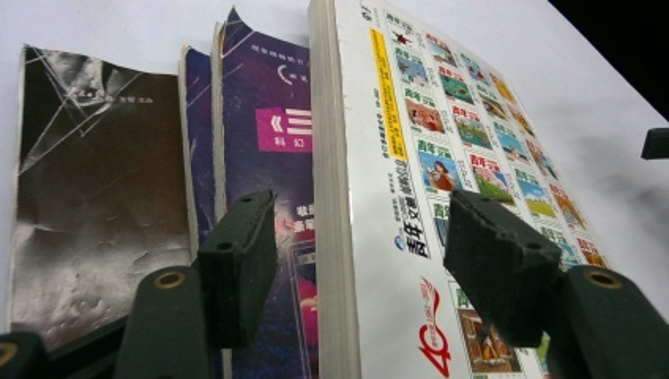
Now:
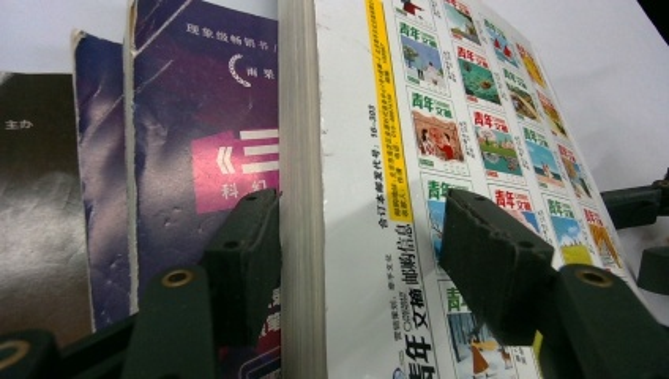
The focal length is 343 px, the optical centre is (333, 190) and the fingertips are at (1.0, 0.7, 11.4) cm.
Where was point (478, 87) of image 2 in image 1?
[455, 92]
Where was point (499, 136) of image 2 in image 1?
[473, 123]
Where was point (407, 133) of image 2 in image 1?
[402, 110]
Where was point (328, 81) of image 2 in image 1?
[346, 69]
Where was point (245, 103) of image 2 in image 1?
[289, 93]
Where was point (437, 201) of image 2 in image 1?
[425, 153]
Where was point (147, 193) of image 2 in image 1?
[229, 134]
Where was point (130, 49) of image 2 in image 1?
[219, 54]
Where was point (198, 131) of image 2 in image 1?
[259, 104]
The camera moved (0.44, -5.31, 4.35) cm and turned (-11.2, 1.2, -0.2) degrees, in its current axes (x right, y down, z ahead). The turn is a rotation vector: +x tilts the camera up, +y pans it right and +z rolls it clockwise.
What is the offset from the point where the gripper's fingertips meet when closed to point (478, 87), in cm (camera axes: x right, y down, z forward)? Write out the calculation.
In image 1: (455, 92)
Lens distortion: small
With the camera's turn undone = (455, 92) rotated by (11.2, -1.2, 0.2) degrees = (457, 16)
Parallax in y = 16 - 87 = -71 px
Pixels from centre = 16 - 190 = -174 px
Depth = (focal length * move down - pixels from centre * move ahead) / parallax = (343 * (-5.31) - (-174) * 4.35) / (-71) = (-1821.33 - (-756.9)) / (-71) = -1064.43 / (-71) = 15.0 cm
Right of the camera = (x - centre x) * depth / focal length = (478 - 333) * 15.0 / 343 = 6.3 cm
Down from the camera = (y - centre y) * depth / focal length = (87 - 190) * 15.0 / 343 = -4.5 cm
Offset = (right, down, depth) - fingertips = (6.3, -4.5, 15.0) - (1.0, 0.7, 11.4) = (5.3, -5.2, 3.6) cm
Is that point where the fingertips would close? no
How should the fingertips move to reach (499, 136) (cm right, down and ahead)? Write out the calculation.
In image 1: (473, 123)
Lens distortion: small
With the camera's turn undone = (473, 123) rotated by (11.2, -1.2, 0.2) degrees = (473, 51)
Parallax in y = 51 - 136 = -85 px
Pixels from centre = 51 - 190 = -139 px
Depth = (focal length * move down - pixels from centre * move ahead) / parallax = (343 * (-5.31) - (-139) * 4.35) / (-85) = (-1821.33 - (-604.65)) / (-85) = -1216.68 / (-85) = 14.3 cm
Right of the camera = (x - centre x) * depth / focal length = (499 - 333) * 14.3 / 343 = 6.9 cm
Down from the camera = (y - centre y) * depth / focal length = (136 - 190) * 14.3 / 343 = -2.3 cm
Offset = (right, down, depth) - fingertips = (6.9, -2.3, 14.3) - (1.0, 0.7, 11.4) = (5.9, -3.0, 2.9) cm
Is that point where the fingertips would close? no
